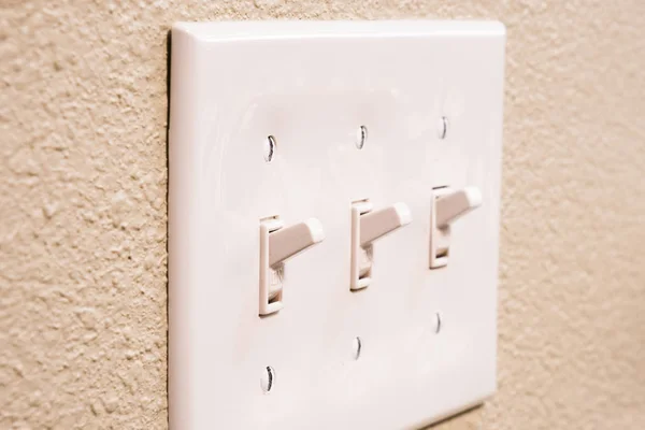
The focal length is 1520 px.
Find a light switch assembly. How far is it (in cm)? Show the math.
Location: (280, 253)
Edge pixels: (260, 314), (298, 223)
Size in the image = √((298 − 260)² + (314 − 223)²) = 99 px
True size ≈ 2.6 cm
Distance = focal length × true size ÷ size in the image = 1520 × 2.6 ÷ 99 = 39.9 cm
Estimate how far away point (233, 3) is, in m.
0.394
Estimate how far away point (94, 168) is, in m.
0.363
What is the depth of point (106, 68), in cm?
36.3
